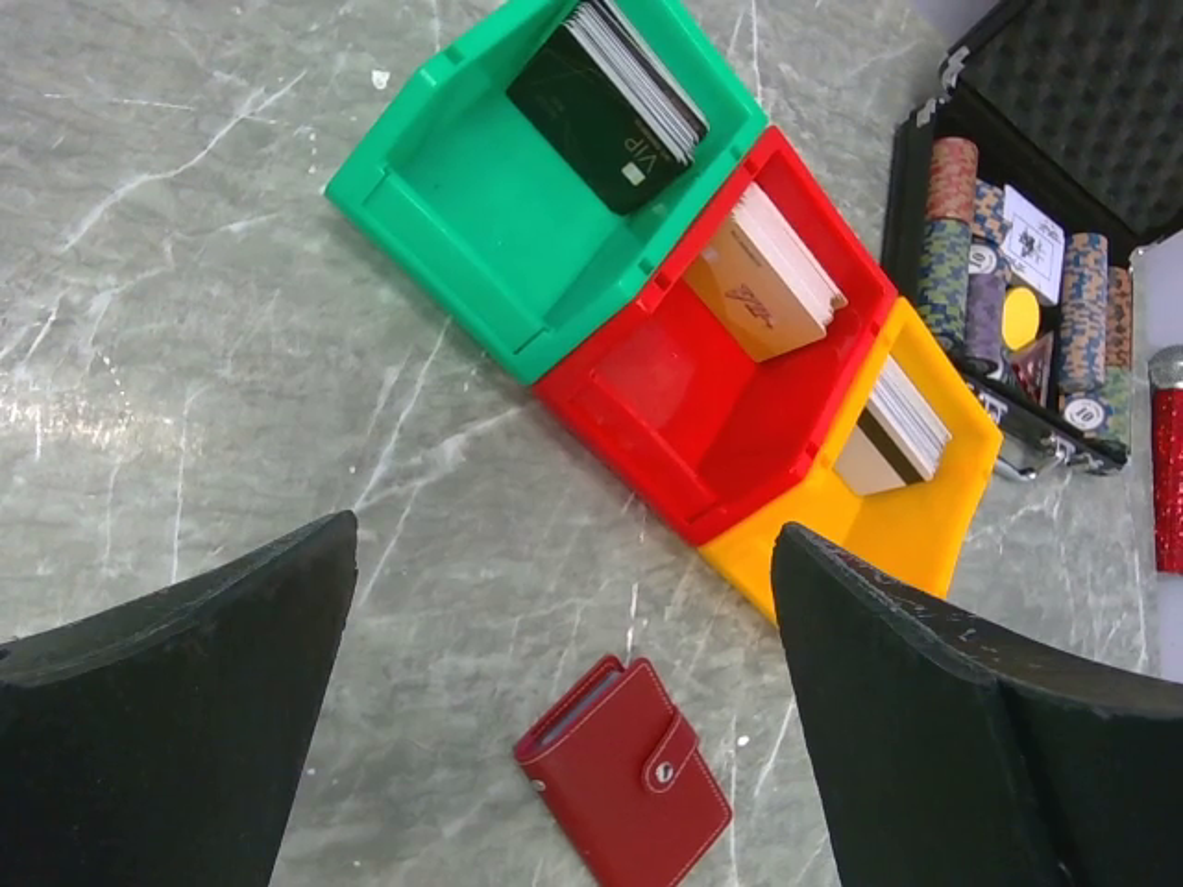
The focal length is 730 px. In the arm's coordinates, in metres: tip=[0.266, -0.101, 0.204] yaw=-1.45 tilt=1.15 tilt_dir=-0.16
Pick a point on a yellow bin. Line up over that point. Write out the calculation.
Yellow bin: at (906, 531)
Going straight down, the gripper lands at: (338, 557)
Gap right in the image ≈ 0.318 m
Gap up in the image ≈ 0.025 m
Image right, in the arm's axes = (cos(yaw), sin(yaw)) = (cos(-1.45), sin(-1.45)) = (0.121, -0.993)
Image up, in the arm's axes = (-sin(yaw), cos(yaw)) = (0.993, 0.121)
Move = gap right × image right + gap up × image up = 0.318 × (0.121, -0.993) + 0.025 × (0.993, 0.121) = (0.063, -0.313) m
Target = tip + move = (0.266, -0.101) + (0.063, -0.313) = (0.329, -0.414) m
Length of the move = √(0.063² + (-0.313)²) = 0.319 m
Lined up before moving (within 0.02 m)? 0.319 ≥ 0.02, so no
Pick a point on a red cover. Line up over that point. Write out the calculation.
Red cover: at (610, 758)
Going straight down, the gripper lands at: (338, 557)
Gap right in the image ≈ 0.130 m
Gap up in the image ≈ -0.091 m
Image right, in the arm's axes = (cos(yaw), sin(yaw)) = (cos(-1.45), sin(-1.45)) = (0.121, -0.993)
Image up, in the arm's axes = (-sin(yaw), cos(yaw)) = (0.993, 0.121)
Move = gap right × image right + gap up × image up = 0.130 × (0.121, -0.993) + (-0.091) × (0.993, 0.121) = (-0.075, -0.140) m
Target = tip + move = (0.266, -0.101) + (-0.075, -0.140) = (0.191, -0.241) m
Length of the move = √((-0.075)² + (-0.140)²) = 0.159 m
Lined up before moving (within 0.02 m)? 0.159 ≥ 0.02, so no
